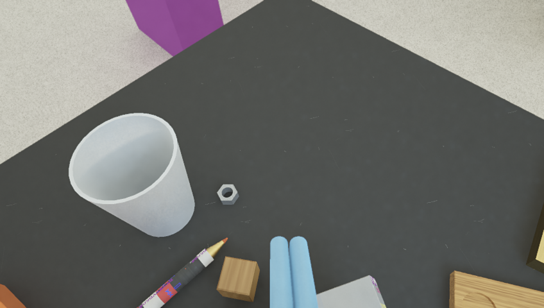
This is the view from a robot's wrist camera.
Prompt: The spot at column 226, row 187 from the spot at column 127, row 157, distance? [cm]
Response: 10.4 centimetres.

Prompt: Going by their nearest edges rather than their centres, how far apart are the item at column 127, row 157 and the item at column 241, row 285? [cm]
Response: 6.3 centimetres.

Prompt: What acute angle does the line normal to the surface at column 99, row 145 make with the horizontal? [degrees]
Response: 8 deg.

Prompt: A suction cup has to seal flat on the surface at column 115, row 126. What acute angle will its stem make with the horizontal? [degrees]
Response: 8 deg.

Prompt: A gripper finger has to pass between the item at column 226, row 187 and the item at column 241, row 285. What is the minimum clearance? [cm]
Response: 6.5 centimetres.

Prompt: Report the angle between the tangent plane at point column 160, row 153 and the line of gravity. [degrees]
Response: 7 deg.

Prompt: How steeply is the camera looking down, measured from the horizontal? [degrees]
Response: 56 deg.

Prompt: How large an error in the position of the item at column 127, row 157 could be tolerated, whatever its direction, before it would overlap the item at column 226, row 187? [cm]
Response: 2.6 centimetres.

